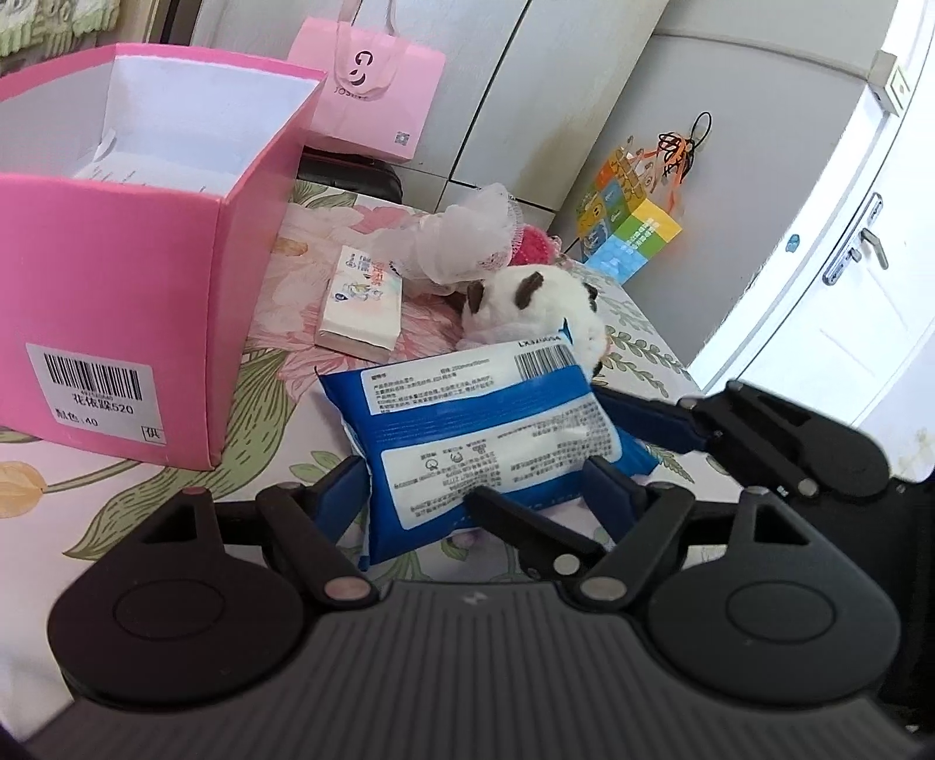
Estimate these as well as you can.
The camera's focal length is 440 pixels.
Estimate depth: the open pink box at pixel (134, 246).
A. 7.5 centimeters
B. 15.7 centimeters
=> A
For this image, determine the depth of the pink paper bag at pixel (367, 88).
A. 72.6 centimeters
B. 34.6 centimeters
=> A
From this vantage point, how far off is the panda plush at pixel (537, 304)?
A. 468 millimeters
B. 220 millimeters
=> B
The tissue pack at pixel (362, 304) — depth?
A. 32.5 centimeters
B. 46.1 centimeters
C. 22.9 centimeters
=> C
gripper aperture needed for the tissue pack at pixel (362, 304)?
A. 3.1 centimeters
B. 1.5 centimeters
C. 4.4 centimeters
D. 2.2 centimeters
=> C
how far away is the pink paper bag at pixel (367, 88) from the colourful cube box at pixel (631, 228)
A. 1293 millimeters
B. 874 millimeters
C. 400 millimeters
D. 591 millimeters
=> D
